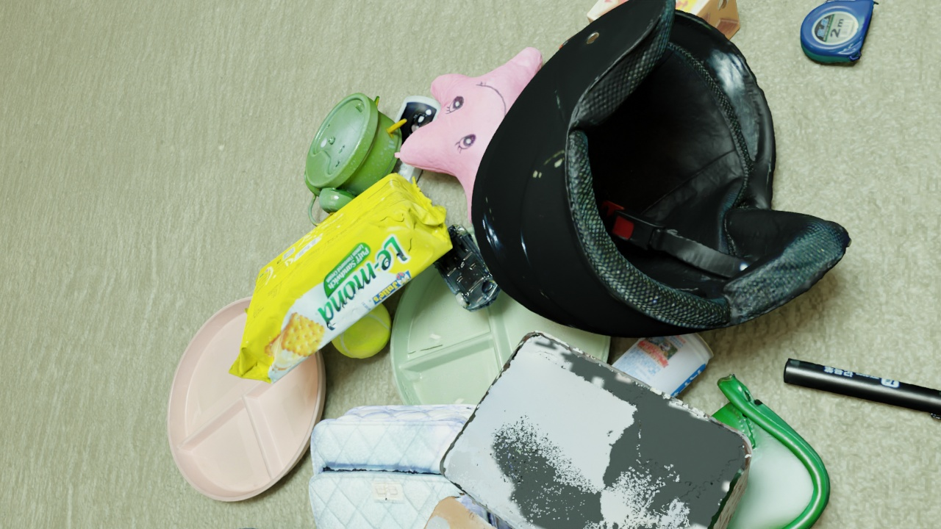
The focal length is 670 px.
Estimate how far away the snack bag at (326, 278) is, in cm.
67.2
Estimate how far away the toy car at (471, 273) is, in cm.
64.9
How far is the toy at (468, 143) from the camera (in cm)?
69.4
